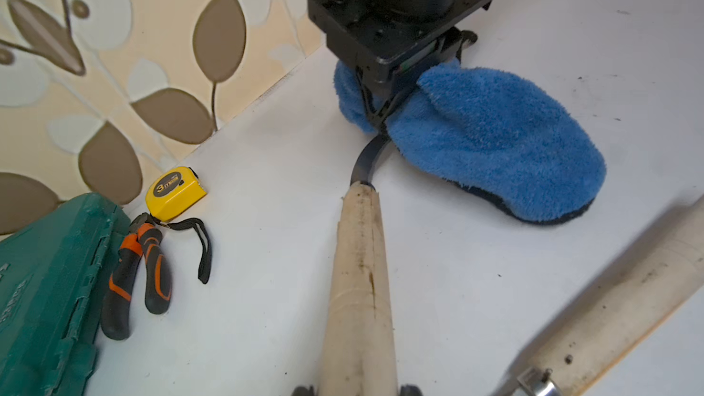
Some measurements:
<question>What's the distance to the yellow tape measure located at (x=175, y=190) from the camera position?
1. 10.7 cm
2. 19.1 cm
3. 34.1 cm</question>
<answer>3.</answer>
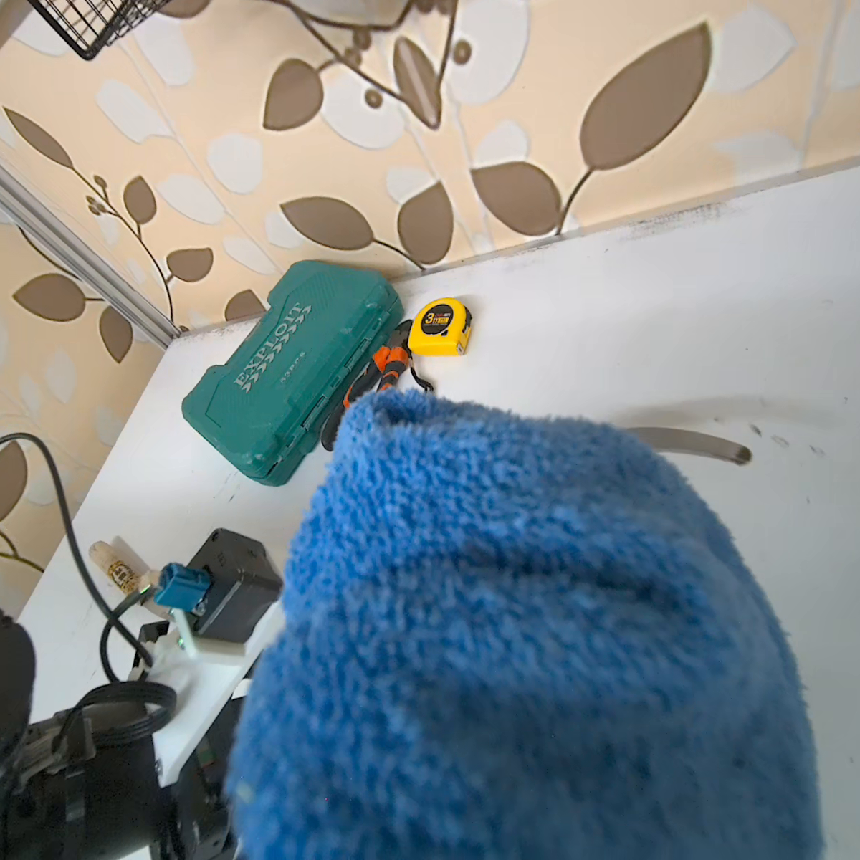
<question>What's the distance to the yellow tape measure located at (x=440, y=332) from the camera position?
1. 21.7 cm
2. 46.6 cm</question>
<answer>2.</answer>
